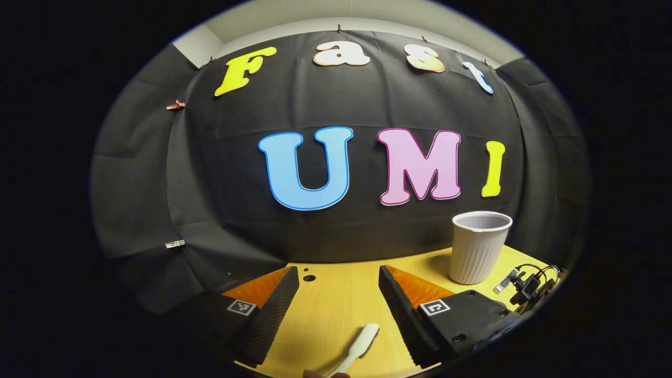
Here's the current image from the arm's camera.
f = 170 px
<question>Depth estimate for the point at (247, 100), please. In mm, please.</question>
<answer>546</answer>
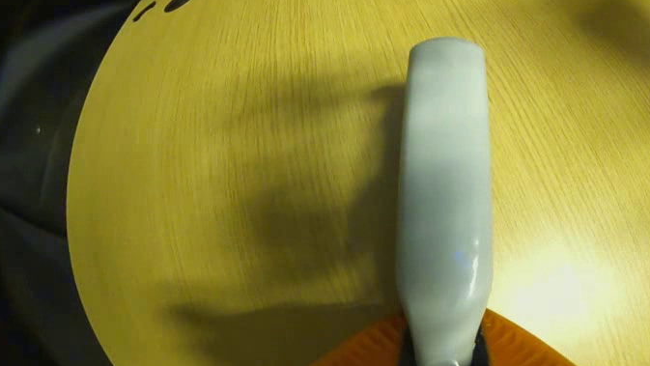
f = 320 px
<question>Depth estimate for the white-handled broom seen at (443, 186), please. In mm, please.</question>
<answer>107</answer>
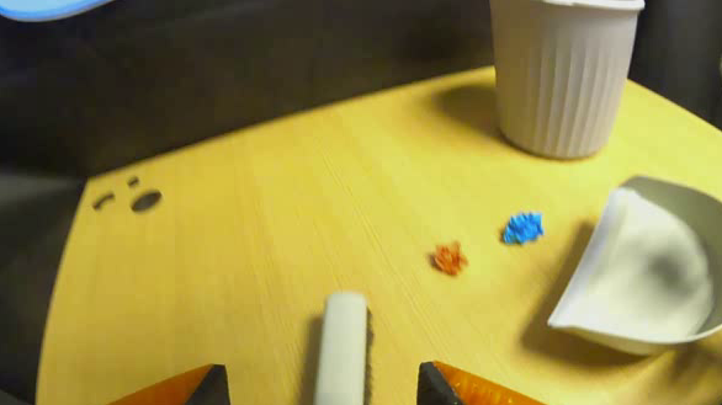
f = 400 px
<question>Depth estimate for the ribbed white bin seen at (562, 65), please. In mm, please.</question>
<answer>408</answer>
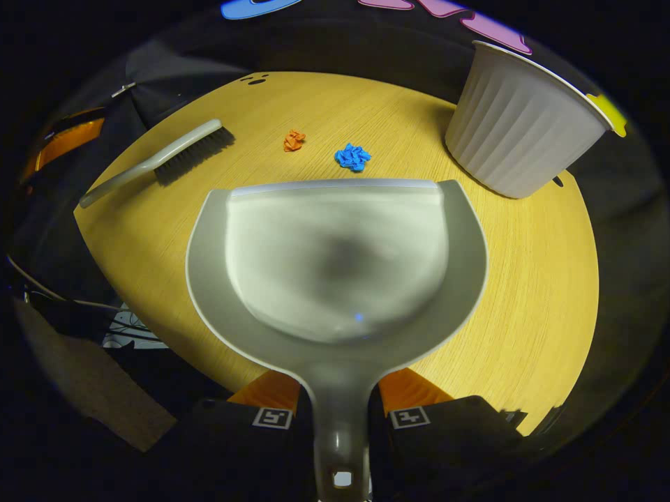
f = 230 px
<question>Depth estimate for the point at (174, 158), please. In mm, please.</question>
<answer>232</answer>
